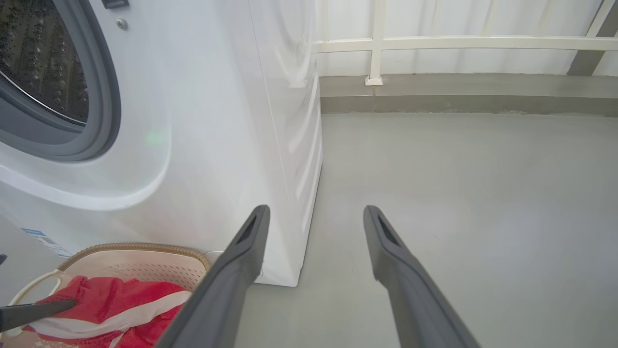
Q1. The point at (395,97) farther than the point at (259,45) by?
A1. Approx. 0.75 metres.

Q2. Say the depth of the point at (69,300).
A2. Approx. 0.32 metres.

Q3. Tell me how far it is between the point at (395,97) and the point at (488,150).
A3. Approx. 0.39 metres.

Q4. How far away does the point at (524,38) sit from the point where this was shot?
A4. Approx. 0.80 metres.

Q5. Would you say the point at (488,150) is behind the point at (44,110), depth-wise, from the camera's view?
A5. Yes.

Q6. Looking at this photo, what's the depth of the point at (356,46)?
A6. Approx. 0.90 metres.

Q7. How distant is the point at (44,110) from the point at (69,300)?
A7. Approx. 0.29 metres.

